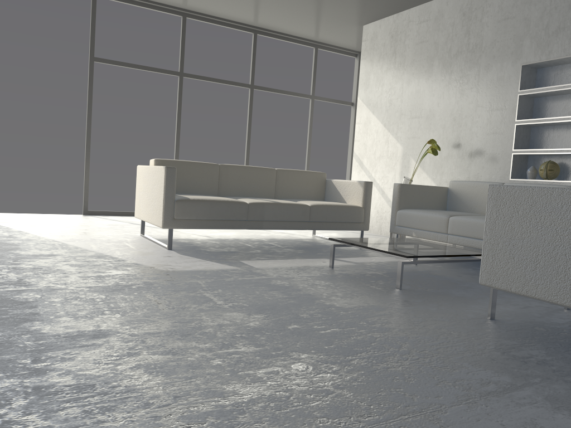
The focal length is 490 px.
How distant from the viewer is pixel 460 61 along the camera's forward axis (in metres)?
4.77

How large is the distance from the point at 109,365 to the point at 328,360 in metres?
0.65

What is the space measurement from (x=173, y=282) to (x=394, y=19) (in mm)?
4384

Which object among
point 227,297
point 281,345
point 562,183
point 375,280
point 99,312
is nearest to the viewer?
point 281,345

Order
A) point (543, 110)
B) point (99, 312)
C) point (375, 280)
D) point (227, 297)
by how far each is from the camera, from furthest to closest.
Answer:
point (543, 110)
point (375, 280)
point (227, 297)
point (99, 312)

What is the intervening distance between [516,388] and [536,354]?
388 mm

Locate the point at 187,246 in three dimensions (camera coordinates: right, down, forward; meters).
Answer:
(-0.74, 0.25, 3.74)

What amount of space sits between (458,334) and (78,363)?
1362 mm

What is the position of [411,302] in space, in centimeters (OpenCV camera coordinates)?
(61, 43, 241)

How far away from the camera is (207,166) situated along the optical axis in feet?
13.8

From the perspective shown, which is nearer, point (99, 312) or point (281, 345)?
point (281, 345)

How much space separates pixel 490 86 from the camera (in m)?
4.47

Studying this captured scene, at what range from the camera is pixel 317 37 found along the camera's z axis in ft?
21.8

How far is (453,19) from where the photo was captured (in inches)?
191

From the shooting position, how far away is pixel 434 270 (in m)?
3.44

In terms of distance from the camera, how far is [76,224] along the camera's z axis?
4.63 m

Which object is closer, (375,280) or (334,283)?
(334,283)

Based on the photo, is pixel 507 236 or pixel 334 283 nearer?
pixel 507 236

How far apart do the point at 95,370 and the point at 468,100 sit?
4.29 m

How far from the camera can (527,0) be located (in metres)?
4.18

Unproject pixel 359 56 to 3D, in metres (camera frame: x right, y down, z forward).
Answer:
(1.08, -2.32, 7.26)

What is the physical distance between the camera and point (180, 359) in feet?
4.80

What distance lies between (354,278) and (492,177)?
87.4 inches
